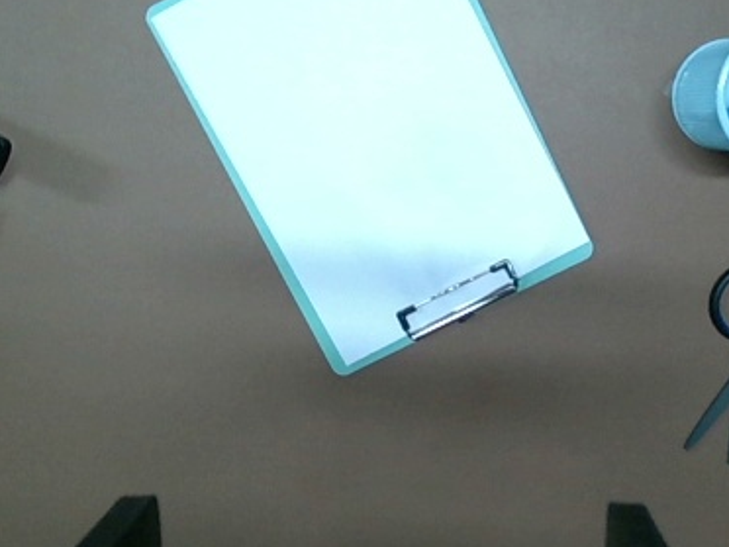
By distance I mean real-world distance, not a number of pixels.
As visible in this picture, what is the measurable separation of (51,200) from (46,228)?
2.2 centimetres

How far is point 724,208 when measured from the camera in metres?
0.548

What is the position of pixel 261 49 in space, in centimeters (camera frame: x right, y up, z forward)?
(-7.5, 16.4, 56.0)

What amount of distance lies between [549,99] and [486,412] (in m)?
0.246

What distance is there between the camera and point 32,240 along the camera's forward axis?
1.986 feet

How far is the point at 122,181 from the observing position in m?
0.590

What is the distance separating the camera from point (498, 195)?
56.1 cm

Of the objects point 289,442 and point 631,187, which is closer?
point 631,187

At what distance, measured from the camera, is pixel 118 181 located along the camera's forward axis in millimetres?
590

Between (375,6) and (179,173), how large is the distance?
19.2 centimetres

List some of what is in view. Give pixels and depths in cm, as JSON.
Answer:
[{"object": "clipboard", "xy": [365, 122], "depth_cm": 56.1}]

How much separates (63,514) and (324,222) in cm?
32.3

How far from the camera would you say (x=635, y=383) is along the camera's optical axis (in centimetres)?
57.8

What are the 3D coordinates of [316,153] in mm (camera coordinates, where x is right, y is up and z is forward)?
(-35, 89, 570)

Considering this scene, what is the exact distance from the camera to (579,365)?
0.580 metres

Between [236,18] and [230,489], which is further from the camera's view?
[230,489]

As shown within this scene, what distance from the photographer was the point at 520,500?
605 mm
